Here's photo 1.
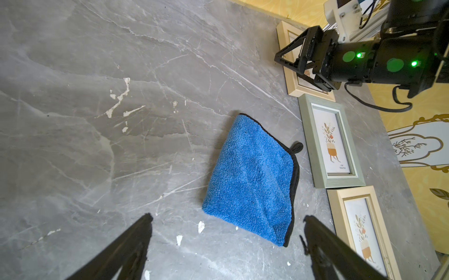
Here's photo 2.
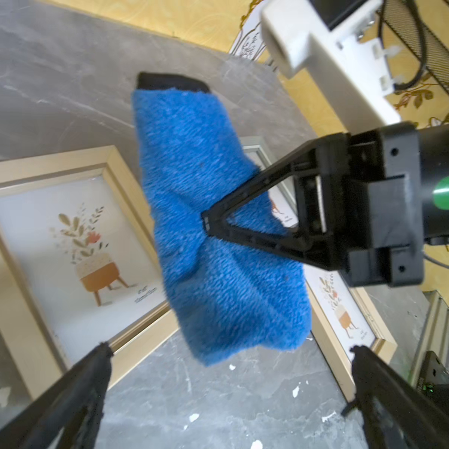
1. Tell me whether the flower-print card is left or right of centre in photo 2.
left
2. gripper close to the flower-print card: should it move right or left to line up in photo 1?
right
